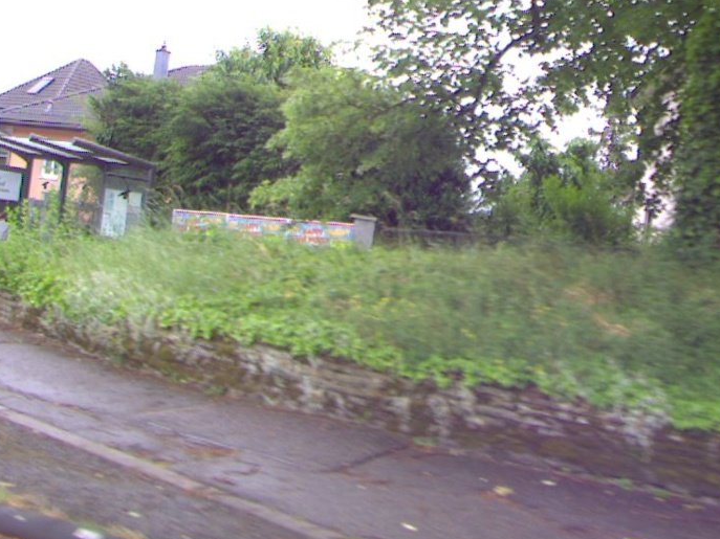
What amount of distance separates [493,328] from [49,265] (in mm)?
5548

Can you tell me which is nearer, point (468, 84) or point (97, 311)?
point (97, 311)

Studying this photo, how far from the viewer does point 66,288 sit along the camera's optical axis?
978 centimetres

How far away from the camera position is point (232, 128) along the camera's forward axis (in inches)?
777

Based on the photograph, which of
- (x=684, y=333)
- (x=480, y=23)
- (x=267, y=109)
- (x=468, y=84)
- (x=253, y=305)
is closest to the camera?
(x=684, y=333)

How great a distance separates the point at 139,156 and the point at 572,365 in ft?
54.3

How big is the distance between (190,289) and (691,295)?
4.18 metres

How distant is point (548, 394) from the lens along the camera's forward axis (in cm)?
663

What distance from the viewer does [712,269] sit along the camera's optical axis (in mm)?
9223

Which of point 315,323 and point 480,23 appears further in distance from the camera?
point 480,23

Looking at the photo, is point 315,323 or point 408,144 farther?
point 408,144

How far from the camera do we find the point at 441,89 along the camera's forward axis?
1269 centimetres

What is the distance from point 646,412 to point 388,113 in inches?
301

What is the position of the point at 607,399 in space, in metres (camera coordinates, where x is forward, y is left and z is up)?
(6.43, -1.56, -0.79)

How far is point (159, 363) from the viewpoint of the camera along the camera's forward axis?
855 cm

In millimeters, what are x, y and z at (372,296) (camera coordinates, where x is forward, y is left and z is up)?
(8443, -111, -212)

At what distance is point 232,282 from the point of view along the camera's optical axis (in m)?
9.32

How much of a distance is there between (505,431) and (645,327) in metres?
1.37

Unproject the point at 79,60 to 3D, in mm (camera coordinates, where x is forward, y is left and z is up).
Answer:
(65497, 17325, 12545)

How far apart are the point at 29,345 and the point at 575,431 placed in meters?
5.51

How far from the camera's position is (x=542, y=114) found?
13652 mm

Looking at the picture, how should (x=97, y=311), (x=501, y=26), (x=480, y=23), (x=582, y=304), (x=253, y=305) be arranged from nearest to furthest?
(x=582, y=304), (x=253, y=305), (x=97, y=311), (x=480, y=23), (x=501, y=26)

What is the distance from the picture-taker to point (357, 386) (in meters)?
7.22
